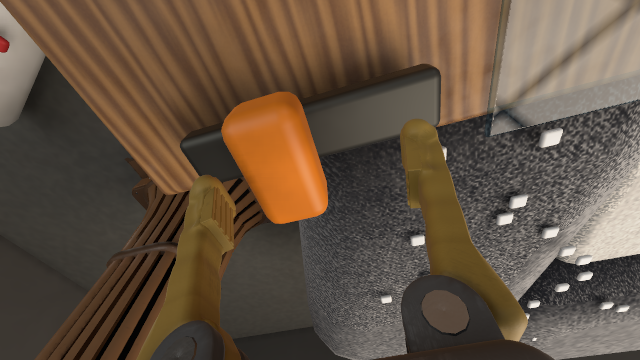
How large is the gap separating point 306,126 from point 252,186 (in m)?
0.054

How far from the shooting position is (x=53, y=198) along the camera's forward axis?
3.784 ft

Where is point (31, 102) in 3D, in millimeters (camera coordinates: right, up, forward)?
(-1094, 294, 891)

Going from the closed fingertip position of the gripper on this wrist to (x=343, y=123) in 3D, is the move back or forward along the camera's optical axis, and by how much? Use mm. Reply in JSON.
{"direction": "forward", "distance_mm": 53}

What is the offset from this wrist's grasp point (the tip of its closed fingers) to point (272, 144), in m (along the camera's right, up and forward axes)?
(-0.022, 0.014, 0.002)

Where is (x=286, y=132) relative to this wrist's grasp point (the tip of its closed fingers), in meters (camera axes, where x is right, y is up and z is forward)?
(-0.014, 0.021, -0.001)

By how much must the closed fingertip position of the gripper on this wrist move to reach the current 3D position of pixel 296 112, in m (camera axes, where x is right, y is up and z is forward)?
(-0.008, 0.033, 0.002)

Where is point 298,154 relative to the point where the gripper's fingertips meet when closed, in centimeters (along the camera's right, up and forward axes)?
(-0.8, 0.9, 0.8)

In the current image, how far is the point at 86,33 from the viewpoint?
0.615 ft

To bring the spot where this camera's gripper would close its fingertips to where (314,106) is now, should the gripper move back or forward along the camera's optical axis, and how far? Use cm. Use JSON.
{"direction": "forward", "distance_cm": 4.7}

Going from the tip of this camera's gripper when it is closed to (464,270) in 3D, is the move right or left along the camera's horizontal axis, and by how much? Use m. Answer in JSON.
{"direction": "right", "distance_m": 0.041}

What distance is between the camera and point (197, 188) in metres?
0.124

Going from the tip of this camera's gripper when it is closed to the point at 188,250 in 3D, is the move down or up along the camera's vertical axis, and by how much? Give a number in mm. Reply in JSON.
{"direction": "down", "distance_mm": 35}

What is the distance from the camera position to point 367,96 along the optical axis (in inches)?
6.99

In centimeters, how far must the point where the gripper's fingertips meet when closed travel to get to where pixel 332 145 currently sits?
7.0

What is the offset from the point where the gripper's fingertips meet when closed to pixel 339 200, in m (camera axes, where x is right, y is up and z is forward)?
(0.037, -0.039, 0.241)

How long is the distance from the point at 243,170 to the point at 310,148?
45mm

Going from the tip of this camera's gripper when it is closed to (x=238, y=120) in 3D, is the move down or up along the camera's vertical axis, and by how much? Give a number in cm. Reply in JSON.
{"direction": "up", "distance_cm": 2.7}

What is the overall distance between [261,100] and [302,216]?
8.4 cm

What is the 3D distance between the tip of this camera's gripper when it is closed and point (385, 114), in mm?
88
